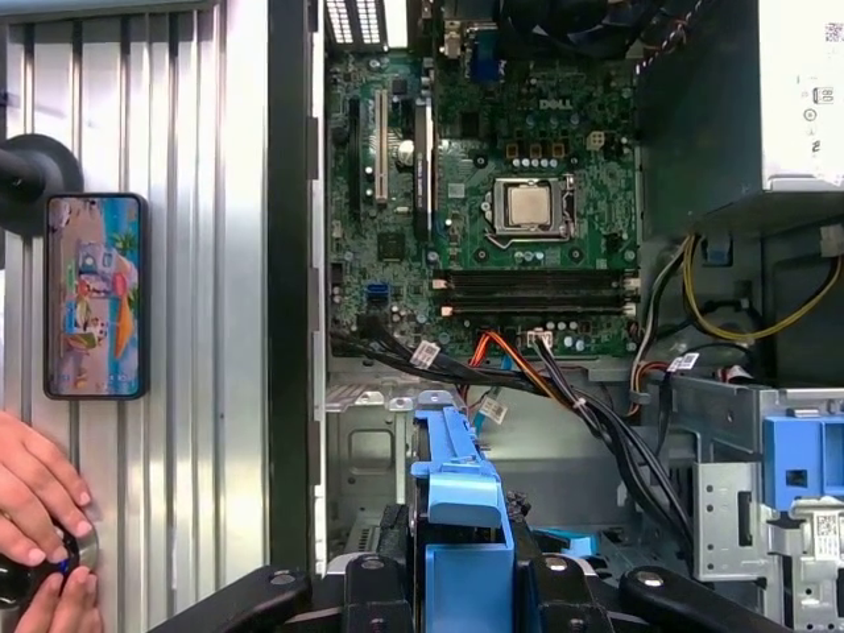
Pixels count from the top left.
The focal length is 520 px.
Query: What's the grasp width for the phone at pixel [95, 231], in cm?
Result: 8.1
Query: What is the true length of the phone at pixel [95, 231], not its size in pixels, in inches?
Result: 6.4
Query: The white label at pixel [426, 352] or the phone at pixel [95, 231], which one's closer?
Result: white label
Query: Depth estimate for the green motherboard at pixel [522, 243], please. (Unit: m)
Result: 0.412
